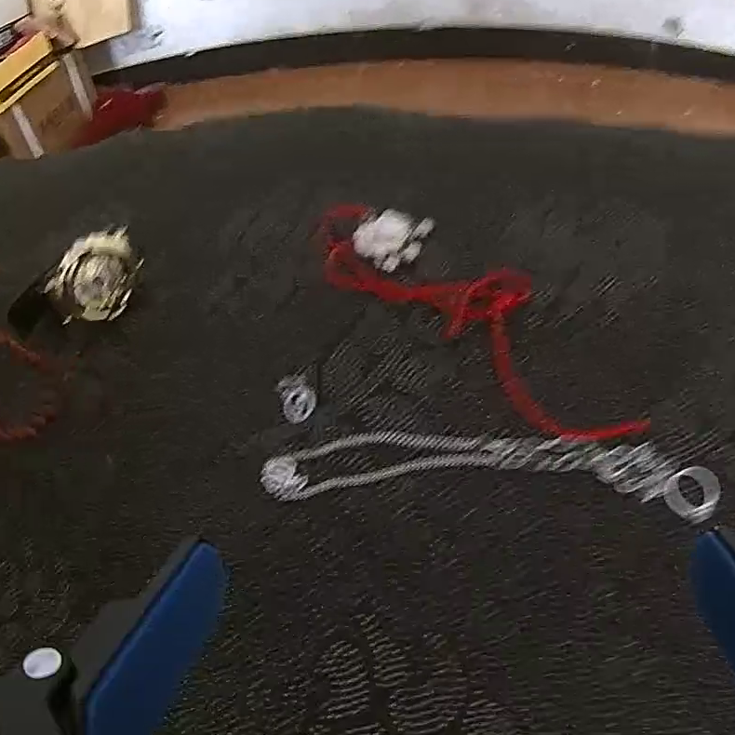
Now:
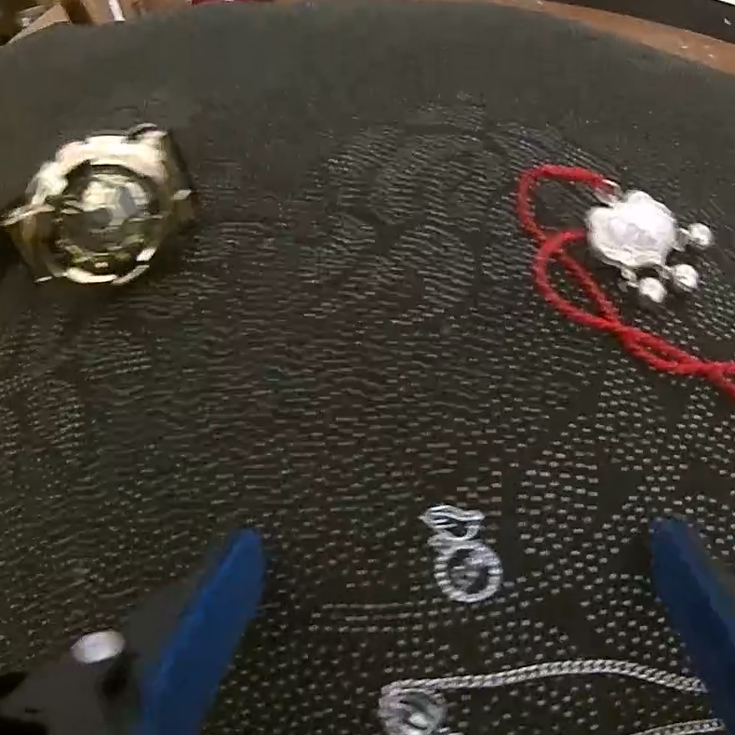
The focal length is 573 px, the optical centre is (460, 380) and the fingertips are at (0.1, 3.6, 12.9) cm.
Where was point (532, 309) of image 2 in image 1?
[324, 289]
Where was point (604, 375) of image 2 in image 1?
[365, 311]
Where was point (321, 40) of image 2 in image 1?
[205, 159]
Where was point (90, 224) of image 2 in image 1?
[93, 286]
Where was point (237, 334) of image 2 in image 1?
[175, 335]
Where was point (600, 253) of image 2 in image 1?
[360, 251]
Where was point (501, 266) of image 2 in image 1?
[310, 271]
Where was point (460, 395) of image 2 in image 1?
[289, 337]
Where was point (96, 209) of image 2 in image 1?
[95, 277]
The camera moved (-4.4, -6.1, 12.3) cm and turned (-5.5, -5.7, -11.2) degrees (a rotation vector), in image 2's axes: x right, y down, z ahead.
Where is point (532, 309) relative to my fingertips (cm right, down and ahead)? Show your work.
Match in image 1: (324, 289)
Lens distortion: small
Without the rotation = (324, 289) rotated by (5.5, 5.7, 11.2) degrees = (406, 214)
Parallax in x = 406 − 532 = -126 px
Pixels from centre = 406 − 460 = -54 px
Depth = (focal length × move right − pixels from centre × move ahead) / parallax = (573 × (-4.4) − (-54) × 12.3) / (-126) = (-2521.2 − (-664.2)) / (-126) = -1857 / (-126) = 14.7 cm
Right of the camera = (x − centre x) × depth / focal length = (532 − 460) × 14.7 / 573 = 1.8 cm
Down from the camera = (y − centre y) × depth / focal length = (309 − 380) × 14.7 / 573 = -1.8 cm
Offset = (right, down, depth) − fingertips = (1.8, -1.8, 14.7) − (0.1, 3.6, 12.9) = (1.7, -5.4, 1.8) cm
Would closing now pinch that exact spot? no
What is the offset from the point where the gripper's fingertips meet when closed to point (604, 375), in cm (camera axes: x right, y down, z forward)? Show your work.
Match in image 1: (365, 311)
Lens distortion: small
Without the rotation = (365, 311) rotated by (5.5, 5.7, 11.2) degrees = (442, 244)
Parallax in x = 442 − 604 = -162 px
Pixels from centre = 442 − 460 = -18 px
Depth = (focal length × move right − pixels from centre × move ahead) / parallax = (573 × (-4.4) − (-18) × 12.3) / (-162) = (-2521.2 − (-221.4)) / (-162) = -2299.8 / (-162) = 14.2 cm
Right of the camera = (x − centre x) × depth / focal length = (604 − 460) × 14.2 / 573 = 3.6 cm
Down from the camera = (y − centre y) × depth / focal length = (375 − 380) × 14.2 / 573 = -0.1 cm
Offset = (right, down, depth) − fingertips = (3.6, -0.1, 14.2) − (0.1, 3.6, 12.9) = (3.5, -3.7, 1.3) cm
Would closing now pinch that exact spot? no
